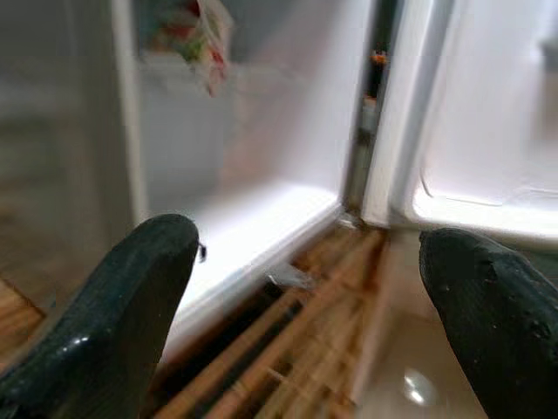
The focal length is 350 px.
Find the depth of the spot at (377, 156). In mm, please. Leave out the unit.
433

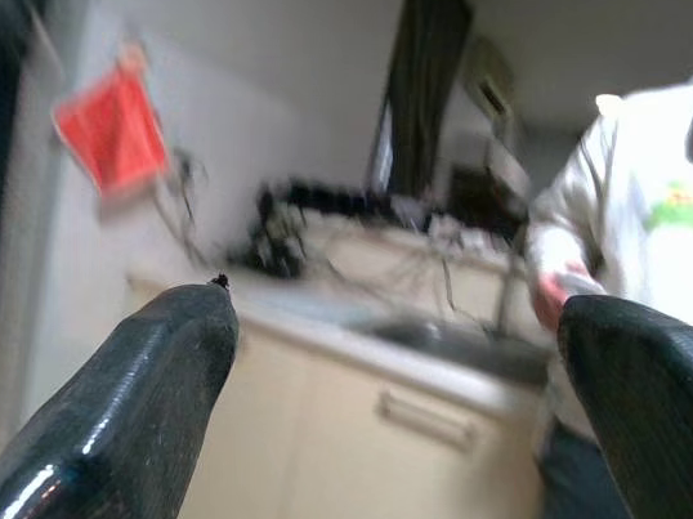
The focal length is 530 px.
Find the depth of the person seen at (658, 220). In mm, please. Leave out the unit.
625

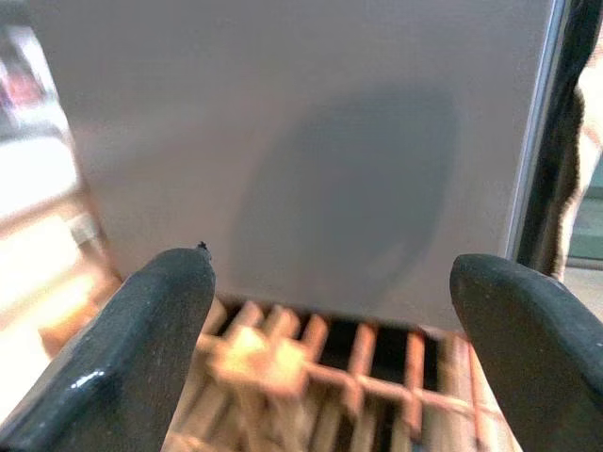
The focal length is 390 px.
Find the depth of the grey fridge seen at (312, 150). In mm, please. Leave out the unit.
290

